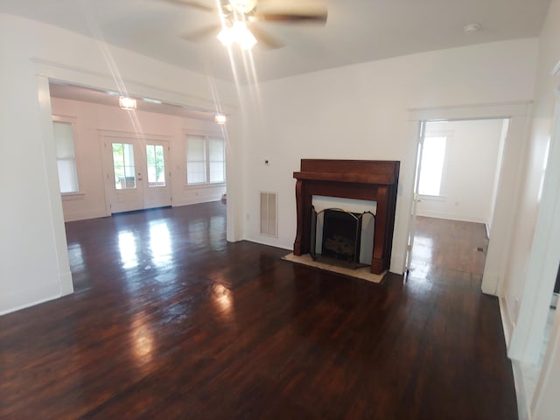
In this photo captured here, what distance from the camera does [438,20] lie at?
2.48m

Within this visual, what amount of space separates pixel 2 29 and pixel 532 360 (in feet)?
16.9

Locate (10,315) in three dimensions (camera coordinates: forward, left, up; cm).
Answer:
(262, 259, -101)

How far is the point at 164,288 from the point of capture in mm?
3229

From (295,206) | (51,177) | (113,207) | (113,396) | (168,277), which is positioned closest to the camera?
(113,396)

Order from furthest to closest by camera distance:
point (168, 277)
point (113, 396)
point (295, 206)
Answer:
point (295, 206), point (168, 277), point (113, 396)

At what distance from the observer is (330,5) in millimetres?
2258

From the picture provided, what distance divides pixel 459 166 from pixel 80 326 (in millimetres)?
8235

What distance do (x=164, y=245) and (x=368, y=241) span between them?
344 centimetres

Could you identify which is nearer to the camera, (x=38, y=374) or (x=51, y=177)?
(x=38, y=374)

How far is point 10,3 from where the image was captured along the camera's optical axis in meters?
2.29

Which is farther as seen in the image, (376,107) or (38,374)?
(376,107)

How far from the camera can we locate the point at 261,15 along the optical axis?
2.10 meters

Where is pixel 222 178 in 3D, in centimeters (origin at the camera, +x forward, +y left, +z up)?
(1015, 213, 115)

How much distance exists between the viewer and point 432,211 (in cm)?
757

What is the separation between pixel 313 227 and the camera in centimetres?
427

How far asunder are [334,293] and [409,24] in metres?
2.84

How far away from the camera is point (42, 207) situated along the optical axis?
282cm

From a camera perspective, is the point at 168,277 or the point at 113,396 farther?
the point at 168,277

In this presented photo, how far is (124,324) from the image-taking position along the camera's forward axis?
2510mm

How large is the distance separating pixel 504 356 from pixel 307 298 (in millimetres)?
1726

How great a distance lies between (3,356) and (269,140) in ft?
13.0

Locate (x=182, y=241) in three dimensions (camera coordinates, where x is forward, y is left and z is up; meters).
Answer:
(5.02, 1.79, -0.59)
